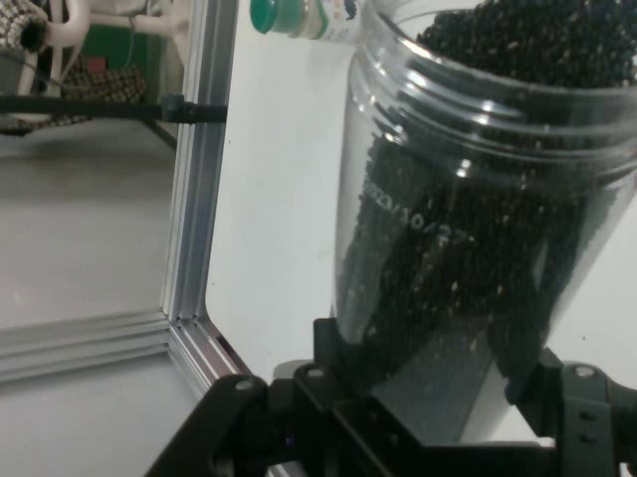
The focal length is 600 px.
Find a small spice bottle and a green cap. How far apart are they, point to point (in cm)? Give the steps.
Small spice bottle: at (330, 20), depth ≈ 45.5 cm
Green cap: at (289, 20), depth ≈ 43.8 cm
Gap in the image plane ≈ 3.1 cm
Depth gap = 45.5 - 43.8 = 1.7 cm
Distance = √(gap in the image plane² + depth gap²) = √(3.1² + 1.7²) = 3.5 cm
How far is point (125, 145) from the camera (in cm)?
214.3
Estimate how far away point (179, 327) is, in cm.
104.6
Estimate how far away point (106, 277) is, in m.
1.310
